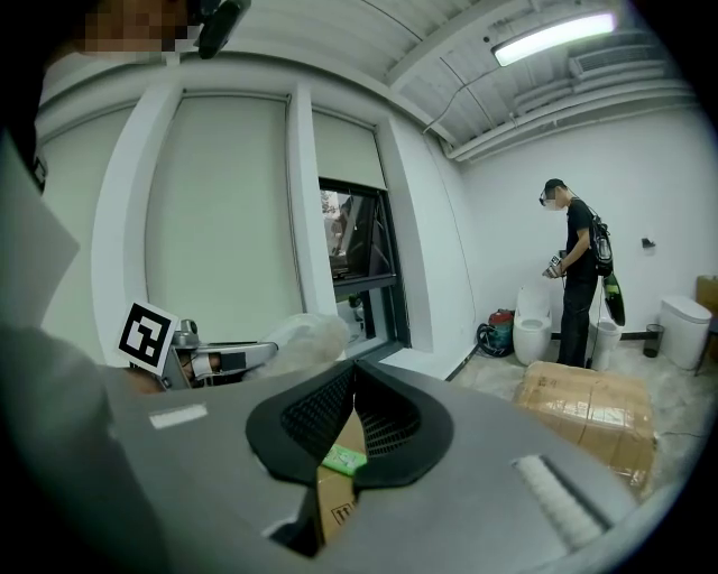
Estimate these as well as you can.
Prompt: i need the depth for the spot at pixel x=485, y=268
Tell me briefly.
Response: Somewhere near 203 centimeters.

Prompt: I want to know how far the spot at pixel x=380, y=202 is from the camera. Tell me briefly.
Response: 141 centimeters, roughly.

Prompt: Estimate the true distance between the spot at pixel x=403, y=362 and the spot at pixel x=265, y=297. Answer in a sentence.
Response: My estimate is 107 centimeters.

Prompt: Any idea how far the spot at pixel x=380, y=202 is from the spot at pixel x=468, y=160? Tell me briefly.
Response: Around 185 centimeters, point to point.

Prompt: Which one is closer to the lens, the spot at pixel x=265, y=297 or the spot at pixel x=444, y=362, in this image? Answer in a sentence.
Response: The spot at pixel x=265, y=297 is nearer.

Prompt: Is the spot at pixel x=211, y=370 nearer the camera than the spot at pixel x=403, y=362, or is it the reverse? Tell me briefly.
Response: The spot at pixel x=211, y=370, I think.

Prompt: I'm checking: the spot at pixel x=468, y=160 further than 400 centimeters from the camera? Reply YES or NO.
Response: NO

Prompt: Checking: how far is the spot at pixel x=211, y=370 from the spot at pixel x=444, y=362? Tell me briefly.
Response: Looks like 165 centimeters.

